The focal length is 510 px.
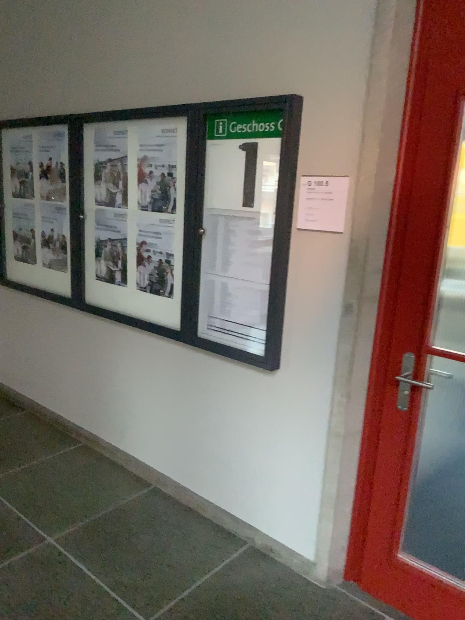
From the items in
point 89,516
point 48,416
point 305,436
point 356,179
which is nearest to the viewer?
point 356,179

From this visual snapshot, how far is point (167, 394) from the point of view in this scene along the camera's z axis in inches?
109

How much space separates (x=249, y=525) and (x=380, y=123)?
1882 millimetres

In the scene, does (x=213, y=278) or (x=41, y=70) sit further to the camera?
(x=41, y=70)

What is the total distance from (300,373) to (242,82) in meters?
1.26

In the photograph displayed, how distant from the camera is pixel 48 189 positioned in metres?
3.28

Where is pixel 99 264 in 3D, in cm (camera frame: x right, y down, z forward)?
(-78, -23, 302)

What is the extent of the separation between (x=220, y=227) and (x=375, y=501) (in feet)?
4.44

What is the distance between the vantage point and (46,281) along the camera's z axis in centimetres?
344

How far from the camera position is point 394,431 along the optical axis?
2008 millimetres

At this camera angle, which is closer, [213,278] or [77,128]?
[213,278]

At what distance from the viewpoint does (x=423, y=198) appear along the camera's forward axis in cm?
181

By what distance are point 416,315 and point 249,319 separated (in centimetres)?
75

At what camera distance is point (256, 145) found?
218cm

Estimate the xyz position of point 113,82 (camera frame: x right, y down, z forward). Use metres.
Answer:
(-0.63, -1.18, 2.74)

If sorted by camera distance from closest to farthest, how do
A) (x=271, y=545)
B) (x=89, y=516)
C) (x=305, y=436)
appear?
(x=305, y=436) → (x=271, y=545) → (x=89, y=516)

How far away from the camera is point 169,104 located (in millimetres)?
2490

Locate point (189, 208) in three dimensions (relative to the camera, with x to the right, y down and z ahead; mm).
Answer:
(-207, -460, 2490)

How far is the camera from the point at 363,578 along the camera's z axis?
2.18 m

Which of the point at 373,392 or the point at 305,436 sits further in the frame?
the point at 305,436

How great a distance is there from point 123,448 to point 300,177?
1945 mm

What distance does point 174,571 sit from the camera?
223 cm

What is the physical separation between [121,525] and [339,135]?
2.03 m
